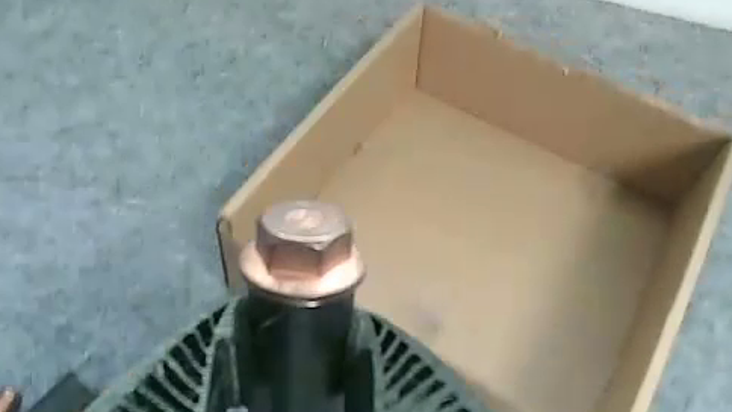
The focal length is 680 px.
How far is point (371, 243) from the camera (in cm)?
29.6
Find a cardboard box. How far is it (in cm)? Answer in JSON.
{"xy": [534, 205], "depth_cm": 31.2}
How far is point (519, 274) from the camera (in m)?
0.29
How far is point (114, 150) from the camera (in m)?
0.33
